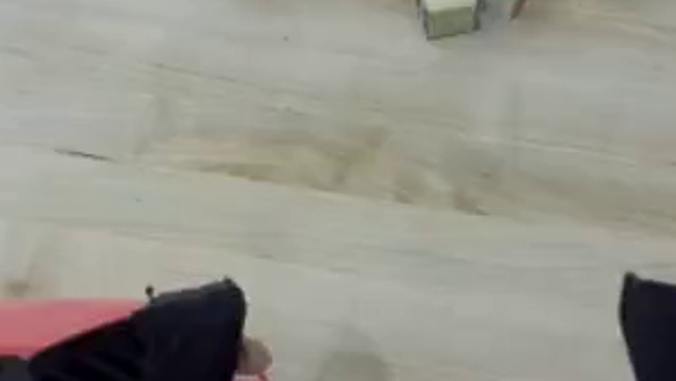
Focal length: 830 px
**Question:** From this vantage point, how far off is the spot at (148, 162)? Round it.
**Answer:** ~50 cm

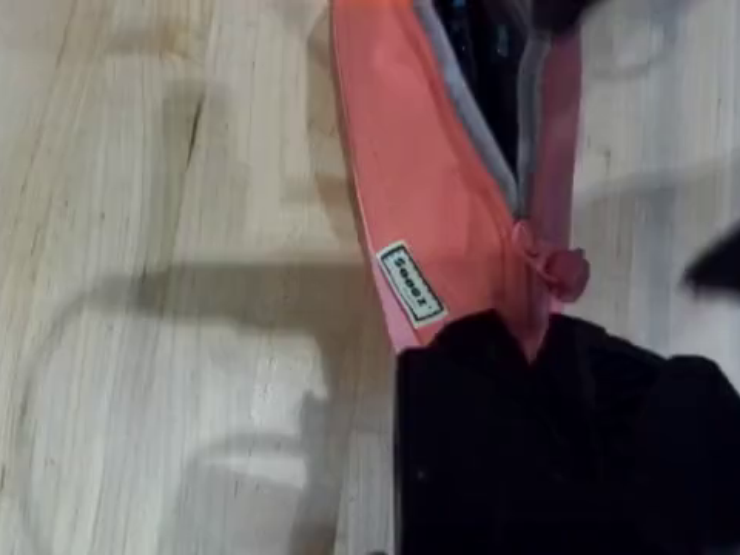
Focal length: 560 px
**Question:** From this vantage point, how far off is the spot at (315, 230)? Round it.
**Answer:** ~27 cm

